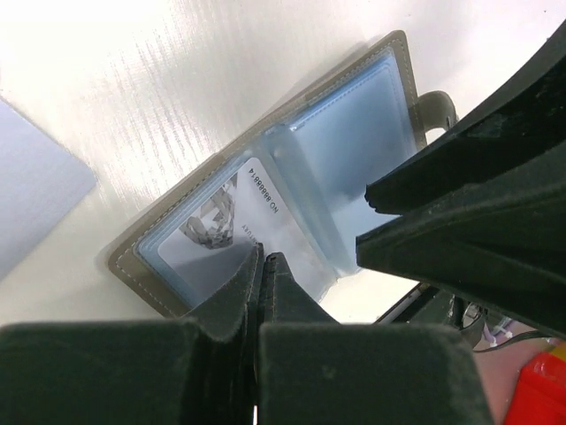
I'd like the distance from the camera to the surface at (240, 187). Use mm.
about 138 mm
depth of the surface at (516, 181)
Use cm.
about 9.1 cm
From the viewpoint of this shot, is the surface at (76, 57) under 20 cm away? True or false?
true
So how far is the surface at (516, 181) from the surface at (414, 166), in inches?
about 1.9 in
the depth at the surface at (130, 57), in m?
about 0.110 m
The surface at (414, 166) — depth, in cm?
about 13.6 cm
